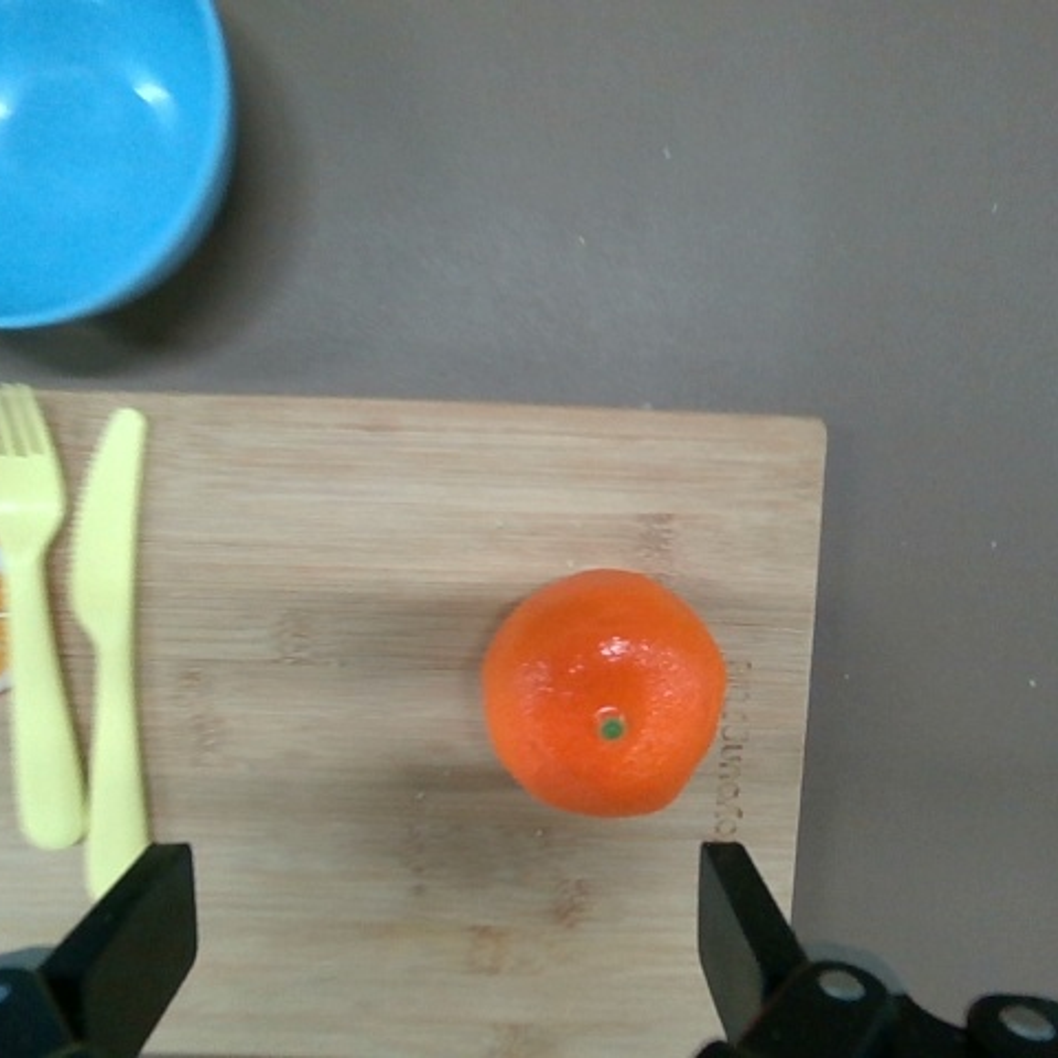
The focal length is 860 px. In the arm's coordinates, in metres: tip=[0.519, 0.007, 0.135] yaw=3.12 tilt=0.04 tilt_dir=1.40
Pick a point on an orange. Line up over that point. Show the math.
Orange: at (600, 671)
Where the gripper would land: (475, 671)
Offset right in the image: about 0.037 m
Offset up in the image: about 0.015 m
Image right, in the arm's axes = (cos(yaw), sin(yaw)) = (cos(3.12), sin(3.12)) = (-1.000, 0.022)
Image up, in the arm's axes = (-sin(yaw), cos(yaw)) = (-0.022, -1.000)
Move = offset right * image right + offset up * image up = 0.037 * (-1.000, 0.022) + 0.015 * (-0.022, -1.000) = (-0.037, -0.014) m
Target = tip + move = (0.519, 0.007) + (-0.037, -0.014) = (0.482, -0.007) m
Distance to move = sqrt((-0.037)^2 + (-0.014)^2) = 0.040 m
Lined up before moving (within 0.02 m)? 0.040 >= 0.02, so no
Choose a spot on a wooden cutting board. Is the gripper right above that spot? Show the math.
Wooden cutting board: at (336, 549)
Where the gripper would land: (475, 671)
Offset right in the image: about -0.046 m
Offset up in the image: about 0.043 m
Image right, in the arm's axes = (cos(yaw), sin(yaw)) = (cos(3.12), sin(3.12)) = (-1.000, 0.022)
Image up, in the arm's axes = (-sin(yaw), cos(yaw)) = (-0.022, -1.000)
Move = offset right * image right + offset up * image up = -0.046 * (-1.000, 0.022) + 0.043 * (-0.022, -1.000) = (0.045, -0.044) m
Target = tip + move = (0.519, 0.007) + (0.045, -0.044) = (0.564, -0.037) m
Distance to move = sqrt(0.045^2 + (-0.044)^2) = 0.063 m
Lined up (within 0.02 m)? 0.063 >= 0.02, so no
